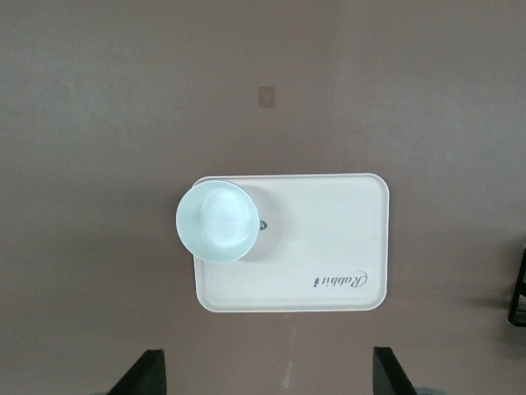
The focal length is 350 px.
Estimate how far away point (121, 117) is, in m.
0.531
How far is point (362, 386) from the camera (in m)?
0.602
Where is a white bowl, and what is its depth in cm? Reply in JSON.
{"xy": [216, 217], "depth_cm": 53.5}
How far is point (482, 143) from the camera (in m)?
0.527
